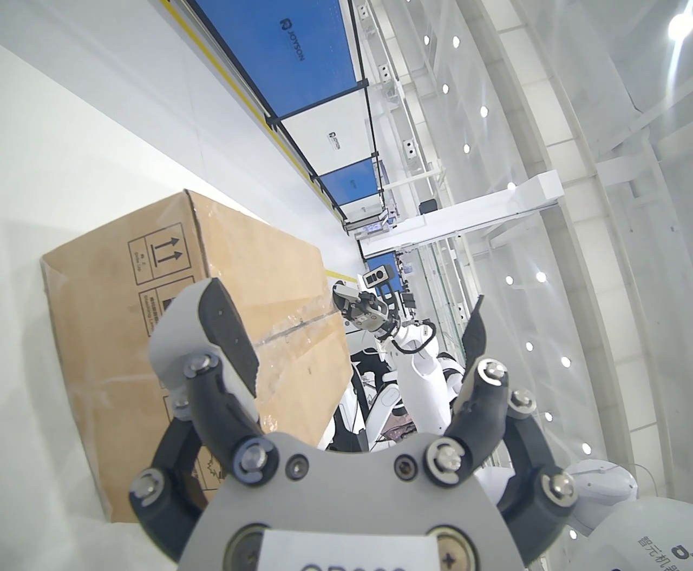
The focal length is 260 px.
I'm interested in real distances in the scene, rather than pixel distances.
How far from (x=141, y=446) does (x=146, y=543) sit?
0.434ft

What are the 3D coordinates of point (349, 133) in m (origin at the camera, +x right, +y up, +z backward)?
(-0.052, 2.029, -3.400)

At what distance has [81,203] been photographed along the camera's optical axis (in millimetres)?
248

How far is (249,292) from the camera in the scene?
8.53 inches

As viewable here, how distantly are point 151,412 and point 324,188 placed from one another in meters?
4.882

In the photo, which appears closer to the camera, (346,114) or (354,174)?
(346,114)

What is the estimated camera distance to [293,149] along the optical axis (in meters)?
3.547

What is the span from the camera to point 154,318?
0.175 metres

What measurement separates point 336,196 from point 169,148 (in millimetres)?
4049

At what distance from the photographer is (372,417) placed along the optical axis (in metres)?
1.989

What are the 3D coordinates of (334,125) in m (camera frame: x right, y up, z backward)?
(-0.240, 2.016, -3.188)

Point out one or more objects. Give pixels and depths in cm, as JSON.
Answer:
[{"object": "box", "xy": [263, 278], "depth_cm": 24.7}]

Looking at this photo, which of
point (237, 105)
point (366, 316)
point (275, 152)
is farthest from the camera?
point (275, 152)

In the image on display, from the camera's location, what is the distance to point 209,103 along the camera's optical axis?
1743 mm

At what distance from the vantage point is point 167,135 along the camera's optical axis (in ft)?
4.143

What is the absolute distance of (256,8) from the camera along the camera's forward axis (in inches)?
68.33

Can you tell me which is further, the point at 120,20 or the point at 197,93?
the point at 197,93

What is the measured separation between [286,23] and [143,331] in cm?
273.9
